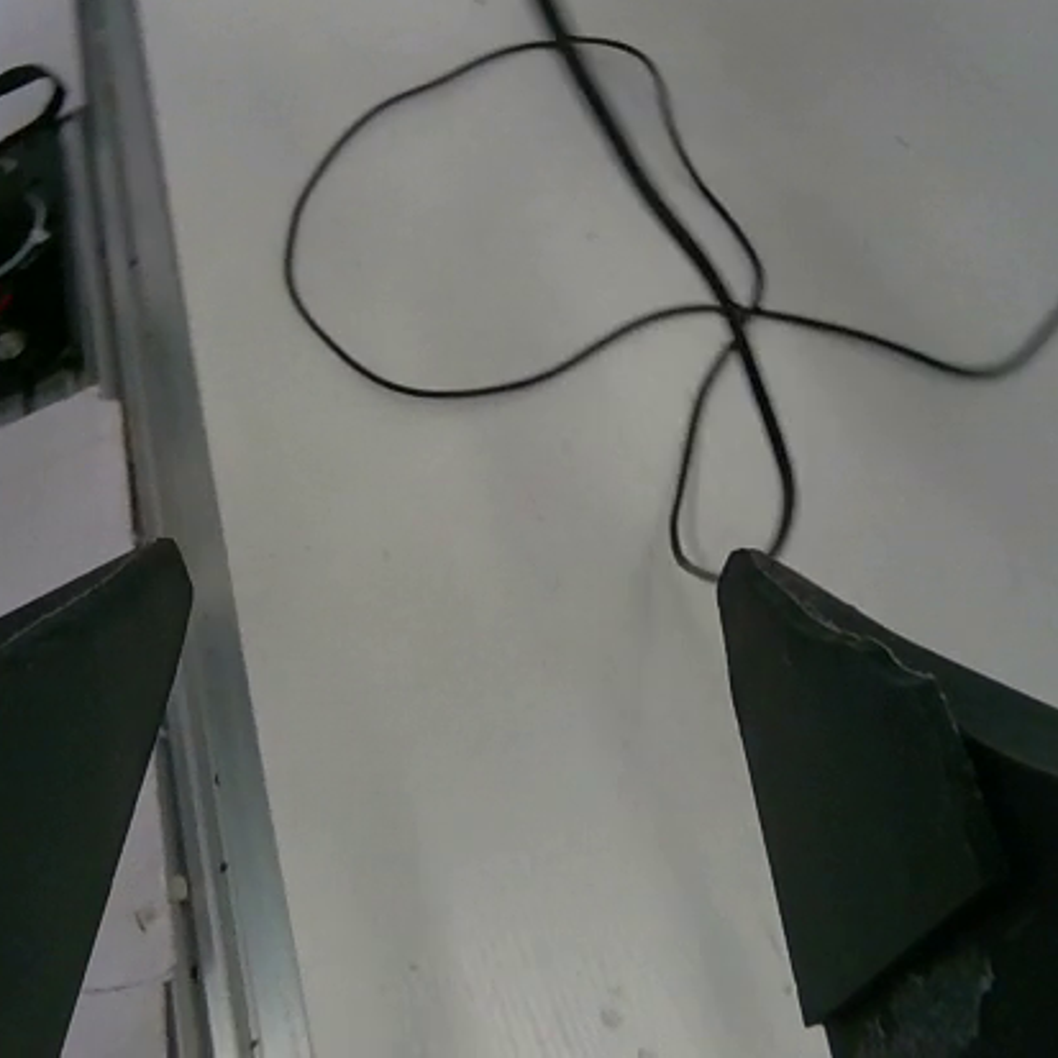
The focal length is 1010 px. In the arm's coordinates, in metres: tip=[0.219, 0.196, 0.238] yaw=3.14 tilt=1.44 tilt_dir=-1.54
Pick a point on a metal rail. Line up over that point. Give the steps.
Metal rail: pixel (162, 470)
Spot straight below the gripper: (650, 850)
Offset right in the image ≈ -0.219 m
Offset up in the image ≈ 0.182 m
Image right, in the arm's axes = (cos(yaw), sin(yaw)) = (cos(3.14), sin(3.14)) = (-1.000, 0.002)
Image up, in the arm's axes = (-sin(yaw), cos(yaw)) = (-0.002, -1.000)
Move = offset right · image right + offset up · image up = -0.219 · (-1.000, 0.002) + 0.182 · (-0.002, -1.000) = (0.219, -0.182) m
New position = tip + move = (0.219, 0.196) + (0.219, -0.182) = (0.438, 0.014) m
Distance to move = √(0.219² + (-0.182)²) = 0.285 m
Lined up already (within 0.02 m)? 0.285 ≥ 0.02, so no
